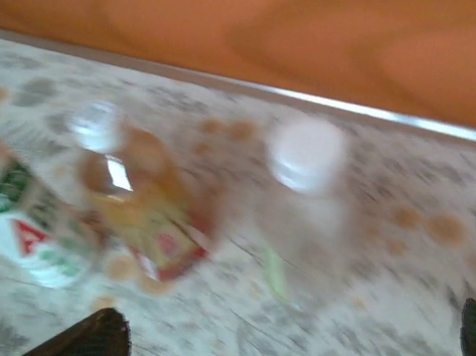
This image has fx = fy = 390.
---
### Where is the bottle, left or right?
Left.

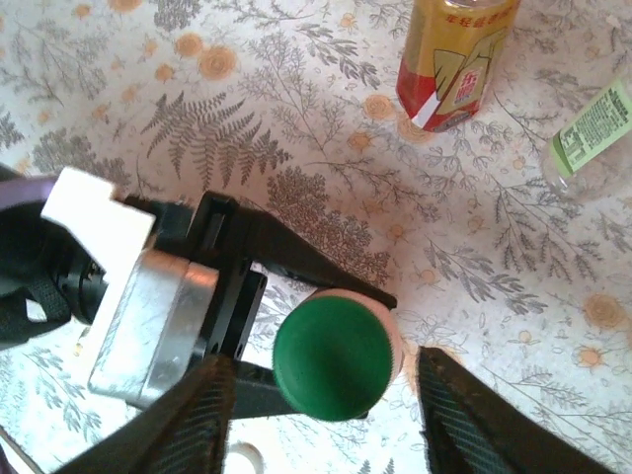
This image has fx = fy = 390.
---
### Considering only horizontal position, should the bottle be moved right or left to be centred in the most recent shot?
Left.

